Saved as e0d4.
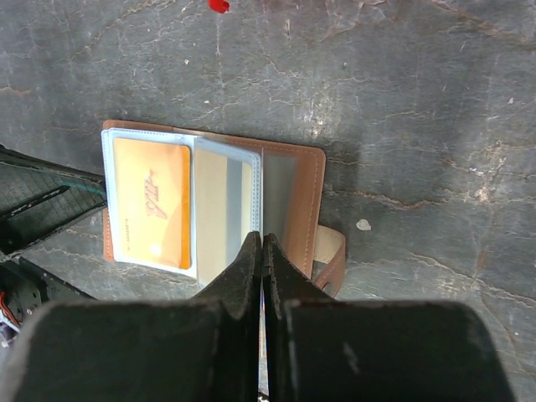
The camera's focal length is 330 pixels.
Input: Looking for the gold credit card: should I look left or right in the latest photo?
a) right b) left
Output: b)
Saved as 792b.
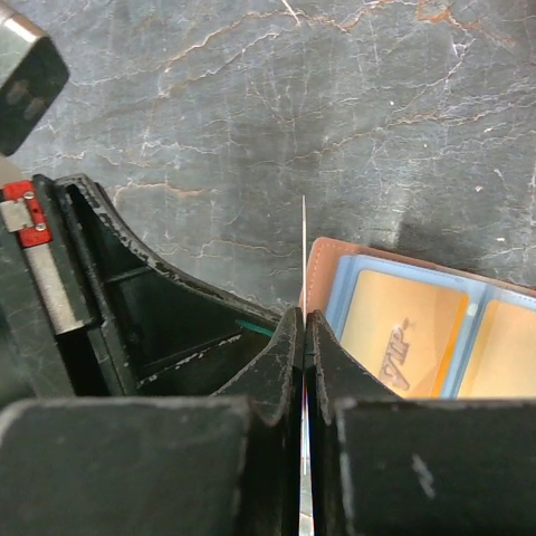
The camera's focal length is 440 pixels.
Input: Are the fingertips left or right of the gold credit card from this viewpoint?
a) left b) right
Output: a)
